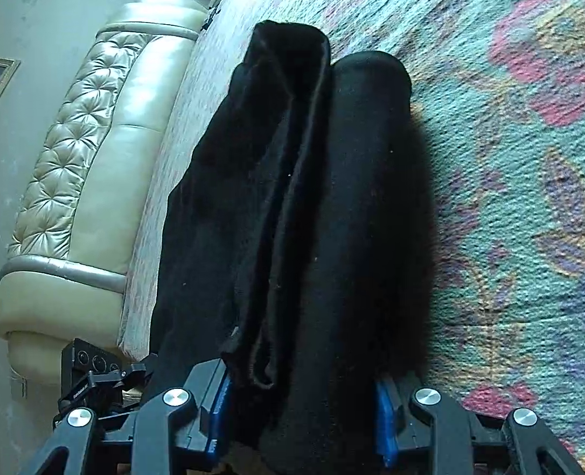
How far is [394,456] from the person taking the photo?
0.208ft

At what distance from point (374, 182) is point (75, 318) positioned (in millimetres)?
1239

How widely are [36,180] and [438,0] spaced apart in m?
1.540

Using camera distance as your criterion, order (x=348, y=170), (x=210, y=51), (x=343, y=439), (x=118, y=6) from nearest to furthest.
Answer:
(x=343, y=439), (x=348, y=170), (x=210, y=51), (x=118, y=6)

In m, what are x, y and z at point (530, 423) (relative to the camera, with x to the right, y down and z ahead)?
(0.060, 0.047, 0.058)

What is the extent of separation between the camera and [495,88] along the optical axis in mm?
106

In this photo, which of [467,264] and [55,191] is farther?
[55,191]

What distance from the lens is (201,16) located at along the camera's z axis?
1533 mm

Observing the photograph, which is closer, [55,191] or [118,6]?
[55,191]

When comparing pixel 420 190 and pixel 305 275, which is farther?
pixel 420 190

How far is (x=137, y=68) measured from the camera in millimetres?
1354

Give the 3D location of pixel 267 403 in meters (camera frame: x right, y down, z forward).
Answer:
(-0.009, 0.056, 0.102)

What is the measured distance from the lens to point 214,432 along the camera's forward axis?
7.1 cm

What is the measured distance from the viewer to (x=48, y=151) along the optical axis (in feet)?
3.785

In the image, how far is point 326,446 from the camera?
87mm

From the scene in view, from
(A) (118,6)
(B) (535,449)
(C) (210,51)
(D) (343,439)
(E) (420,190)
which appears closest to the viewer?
(B) (535,449)

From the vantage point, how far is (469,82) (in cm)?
11.8

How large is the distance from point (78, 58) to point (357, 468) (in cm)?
216.9

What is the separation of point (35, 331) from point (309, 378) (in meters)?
1.348

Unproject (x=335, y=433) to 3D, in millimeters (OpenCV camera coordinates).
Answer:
(13, 59, 87)

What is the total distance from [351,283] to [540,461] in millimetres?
76

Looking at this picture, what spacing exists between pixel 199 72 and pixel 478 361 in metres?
1.214

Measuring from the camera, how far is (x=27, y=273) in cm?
96.4
